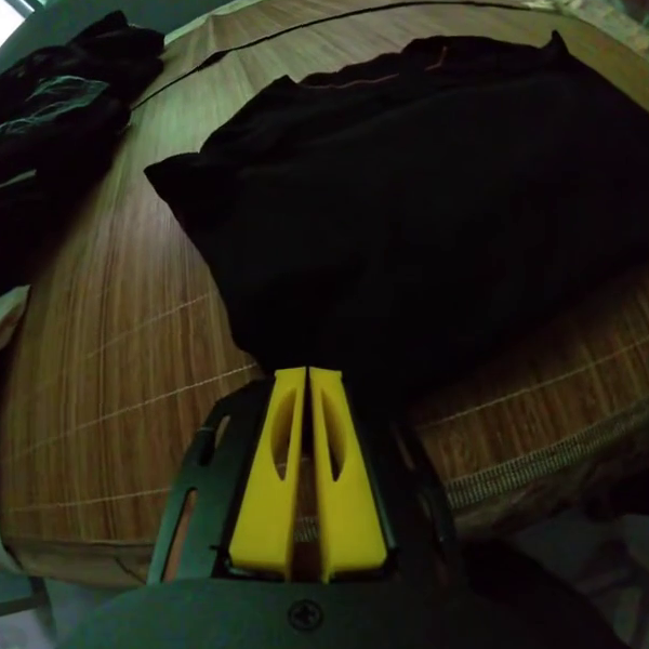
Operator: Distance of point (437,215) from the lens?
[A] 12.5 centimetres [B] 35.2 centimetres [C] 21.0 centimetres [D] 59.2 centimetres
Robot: C
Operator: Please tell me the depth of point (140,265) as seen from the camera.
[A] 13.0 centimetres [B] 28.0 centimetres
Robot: B
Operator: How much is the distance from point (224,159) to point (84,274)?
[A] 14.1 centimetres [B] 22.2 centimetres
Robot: B
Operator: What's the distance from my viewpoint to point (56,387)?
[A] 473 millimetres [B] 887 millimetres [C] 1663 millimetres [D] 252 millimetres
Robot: D
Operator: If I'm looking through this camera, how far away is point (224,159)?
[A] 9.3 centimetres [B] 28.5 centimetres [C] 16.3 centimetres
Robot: B
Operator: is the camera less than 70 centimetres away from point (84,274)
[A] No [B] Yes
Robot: B
